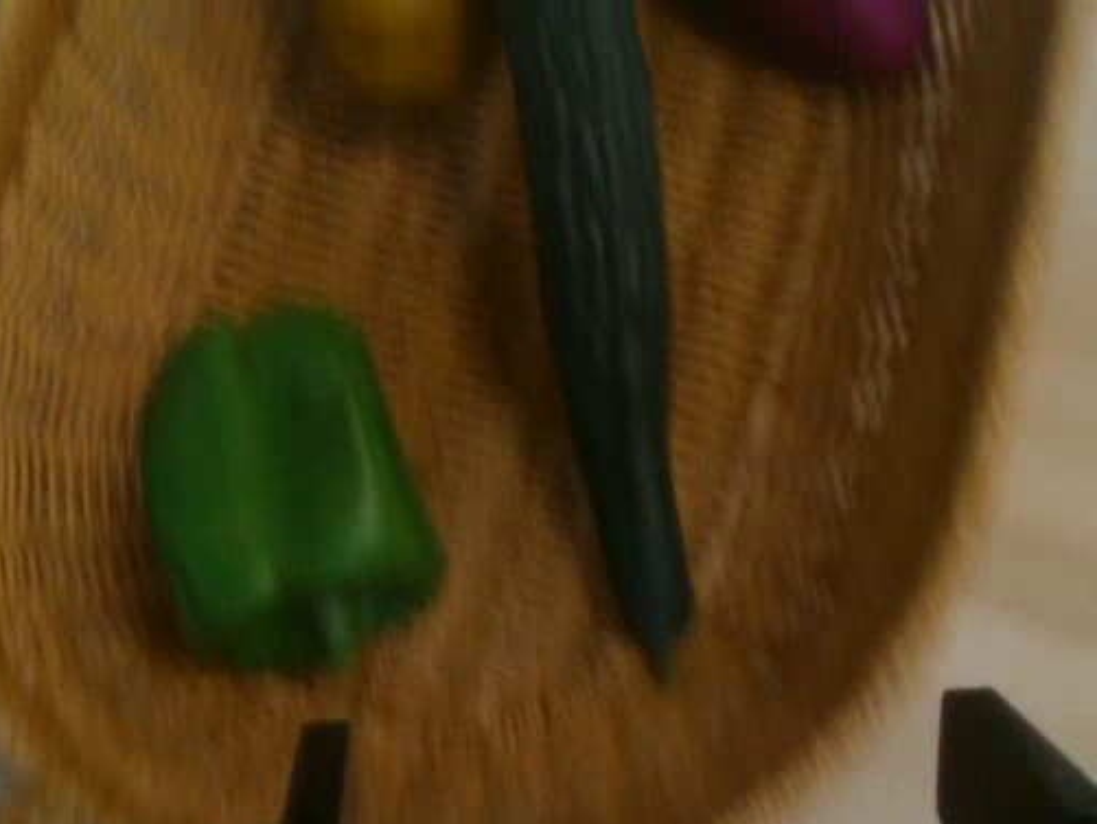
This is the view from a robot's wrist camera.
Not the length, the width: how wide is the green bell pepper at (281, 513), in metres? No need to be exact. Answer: Close to 0.06 m.
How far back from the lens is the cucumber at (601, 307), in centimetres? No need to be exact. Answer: Roughly 33 cm.
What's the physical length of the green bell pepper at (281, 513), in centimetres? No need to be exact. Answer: 9 cm or so.
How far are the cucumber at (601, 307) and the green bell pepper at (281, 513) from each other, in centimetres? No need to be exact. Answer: Straight line: 9 cm.
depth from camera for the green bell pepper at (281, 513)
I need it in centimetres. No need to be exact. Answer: The camera is 32 cm from the green bell pepper at (281, 513).
